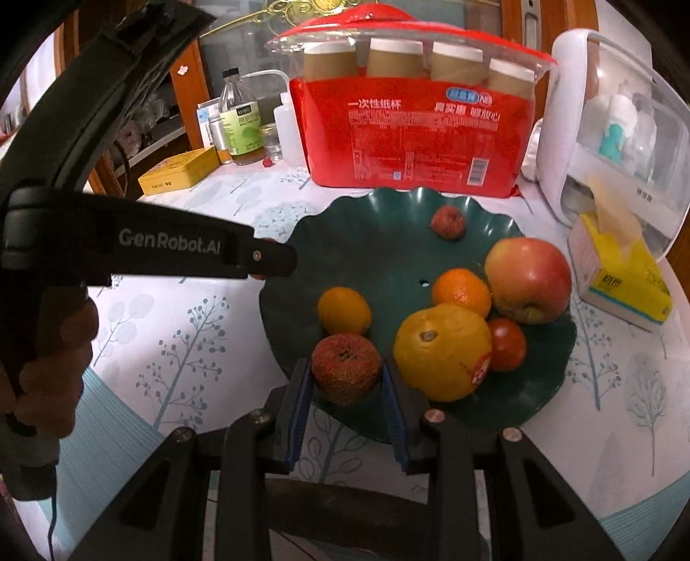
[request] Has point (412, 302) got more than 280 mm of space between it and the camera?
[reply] Nope
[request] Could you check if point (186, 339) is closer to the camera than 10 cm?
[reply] Nope
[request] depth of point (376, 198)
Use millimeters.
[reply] 255 mm
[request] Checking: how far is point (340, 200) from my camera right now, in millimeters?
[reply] 247 mm
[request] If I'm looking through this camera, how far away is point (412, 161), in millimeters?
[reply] 270 mm
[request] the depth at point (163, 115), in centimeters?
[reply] 101.0 cm
